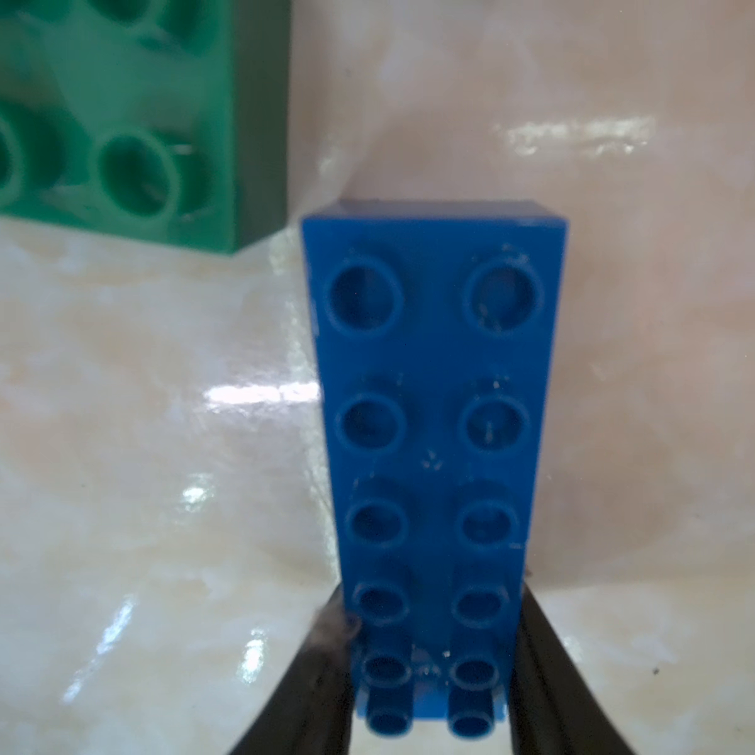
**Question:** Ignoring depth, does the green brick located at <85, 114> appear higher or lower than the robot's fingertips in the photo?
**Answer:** The green brick located at <85, 114> is higher in the photo.

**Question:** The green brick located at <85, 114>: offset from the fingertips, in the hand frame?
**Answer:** Along the gripper's own axes, the green brick located at <85, 114> is offset from the fingertips by 3.7 cm to the left, 9.1 cm up and 1.0 cm back.

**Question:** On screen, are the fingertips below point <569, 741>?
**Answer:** No.

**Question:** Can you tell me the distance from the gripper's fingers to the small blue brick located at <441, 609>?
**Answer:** The small blue brick located at <441, 609> sits 1.9 cm from the gripper's fingertips.

